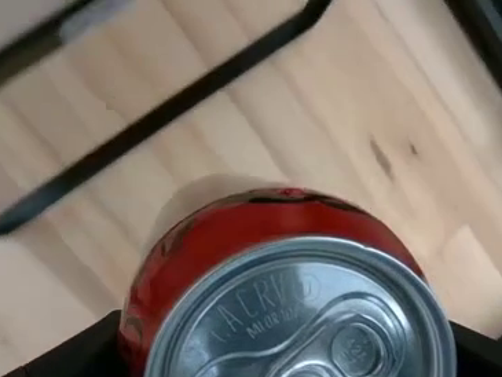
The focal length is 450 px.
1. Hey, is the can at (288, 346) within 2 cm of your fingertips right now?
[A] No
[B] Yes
[A] No
